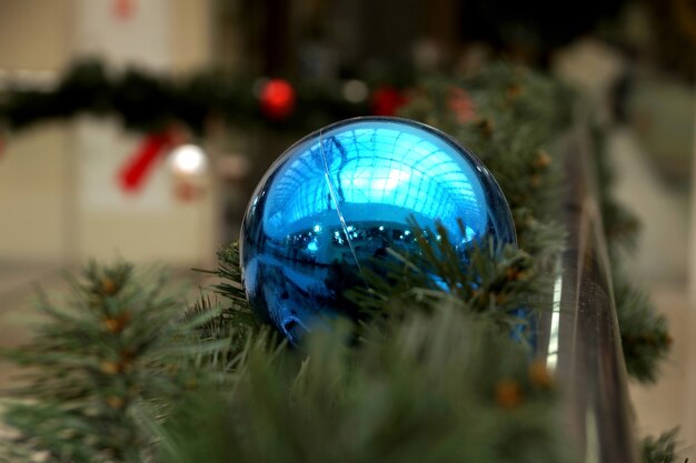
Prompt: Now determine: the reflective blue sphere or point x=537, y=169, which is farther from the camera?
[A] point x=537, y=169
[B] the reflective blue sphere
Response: [A]

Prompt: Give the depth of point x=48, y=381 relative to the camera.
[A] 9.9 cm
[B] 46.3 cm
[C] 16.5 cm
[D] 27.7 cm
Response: [B]

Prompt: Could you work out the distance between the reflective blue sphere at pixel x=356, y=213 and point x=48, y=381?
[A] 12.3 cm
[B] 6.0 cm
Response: [A]

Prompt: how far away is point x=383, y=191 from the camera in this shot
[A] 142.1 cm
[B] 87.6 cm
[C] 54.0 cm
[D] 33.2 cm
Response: [C]

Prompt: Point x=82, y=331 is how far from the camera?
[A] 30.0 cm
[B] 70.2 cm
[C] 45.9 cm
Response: [C]

